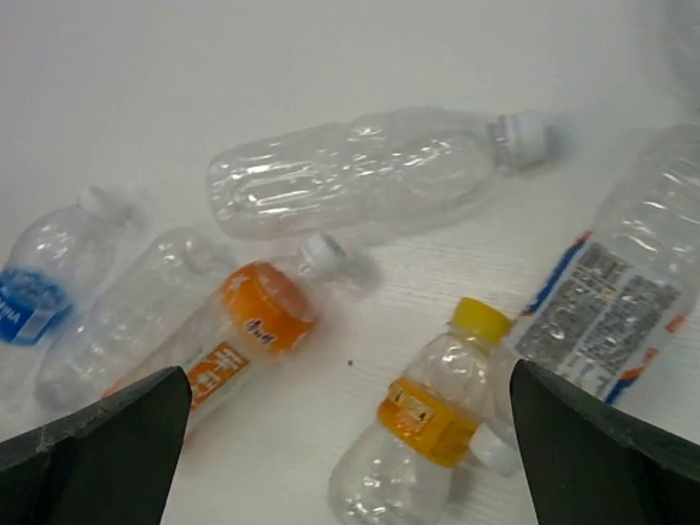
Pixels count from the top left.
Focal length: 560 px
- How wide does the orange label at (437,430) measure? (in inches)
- 1.2 inches
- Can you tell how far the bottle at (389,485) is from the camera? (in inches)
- 12.7 inches
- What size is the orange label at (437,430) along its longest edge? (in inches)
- 2.1 inches
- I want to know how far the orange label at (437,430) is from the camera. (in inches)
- 12.0 inches
